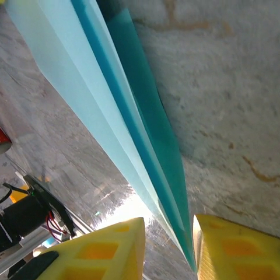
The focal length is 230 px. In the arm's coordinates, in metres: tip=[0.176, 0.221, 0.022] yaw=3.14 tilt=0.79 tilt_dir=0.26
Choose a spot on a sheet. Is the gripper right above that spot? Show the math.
Sheet: at (125, 116)
Spot straight below the gripper: (169, 226)
Offset right in the picture ≈ -0.023 m
Offset up in the picture ≈ 0.041 m
Picture right, in the arm's axes = (cos(yaw), sin(yaw)) = (cos(3.14), sin(3.14)) = (-1.000, 0.002)
Picture up, in the arm's axes = (-sin(yaw), cos(yaw)) = (-0.002, -1.000)
Move = offset right · picture right + offset up · picture up = -0.023 · (-1.000, 0.002) + 0.041 · (-0.002, -1.000) = (0.023, -0.041) m
New position = tip + move = (0.176, 0.221) + (0.023, -0.041) = (0.199, 0.180) m
Length of the move = √(0.023² + (-0.041)²) = 0.047 m
Lined up (within 0.02 m)? 0.047 ≥ 0.02, so no
